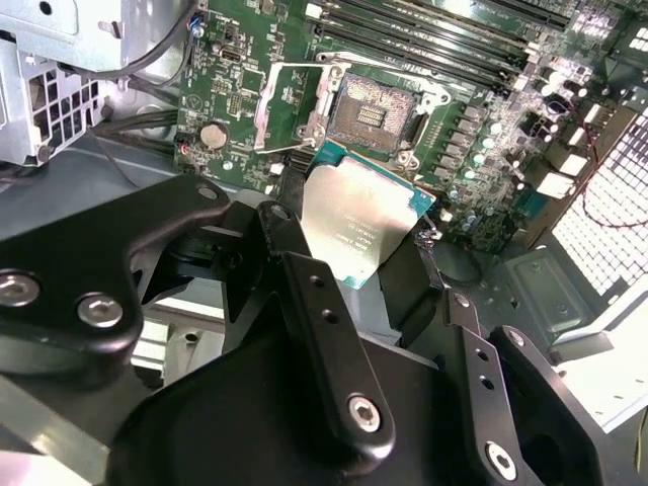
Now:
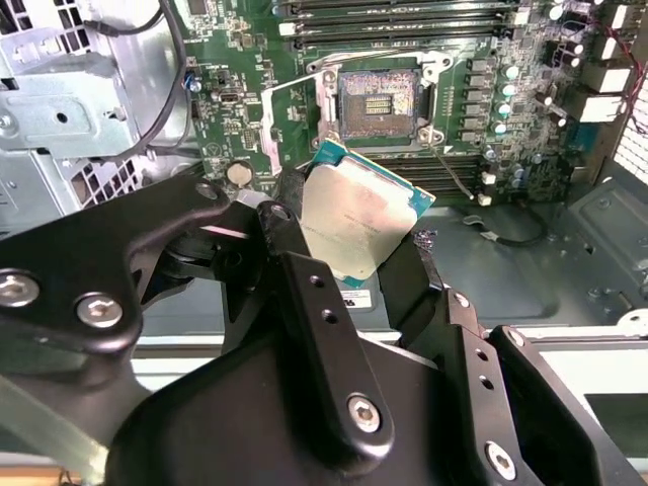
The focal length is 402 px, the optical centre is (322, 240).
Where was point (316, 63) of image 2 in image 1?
[327, 54]
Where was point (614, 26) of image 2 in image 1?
[585, 120]
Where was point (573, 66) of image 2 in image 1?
[545, 141]
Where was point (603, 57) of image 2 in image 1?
[570, 142]
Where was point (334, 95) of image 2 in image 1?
[334, 92]
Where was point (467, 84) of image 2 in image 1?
[455, 125]
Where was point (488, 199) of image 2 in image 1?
[439, 234]
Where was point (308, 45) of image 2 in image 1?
[326, 34]
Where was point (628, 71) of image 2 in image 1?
[585, 161]
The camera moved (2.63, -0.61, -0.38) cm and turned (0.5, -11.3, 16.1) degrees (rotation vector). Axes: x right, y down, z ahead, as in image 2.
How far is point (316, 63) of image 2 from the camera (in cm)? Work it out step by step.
Match in image 1: (327, 54)
Lens distortion: small
With the camera's turn undone = (327, 54) rotated by (-0.5, 11.3, -16.1) degrees = (354, 51)
Disparity in x = 354 - 316 = 38 px
Pixels from centre = 354 - 322 = 32 px
Depth = (focal length · move right - pixels from centre · move ahead) / disparity = (402 · 2.63 - 32 · (-0.38)) / 38 = (1057.26 - (-12.16)) / 38 = 1069.42 / 38 = 28.1 cm
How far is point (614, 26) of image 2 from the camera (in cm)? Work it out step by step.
Match in image 1: (585, 120)
Lens distortion: small
With the camera's turn undone = (585, 120) rotated by (-0.5, 11.3, -16.1) degrees = (660, 14)
Disparity in x = 660 - 614 = 46 px
Pixels from centre = 660 - 322 = 338 px
Depth = (focal length · move right - pixels from centre · move ahead) / disparity = (402 · 2.63 - 338 · (-0.38)) / 46 = (1057.26 - (-128.44)) / 46 = 1185.7 / 46 = 25.8 cm
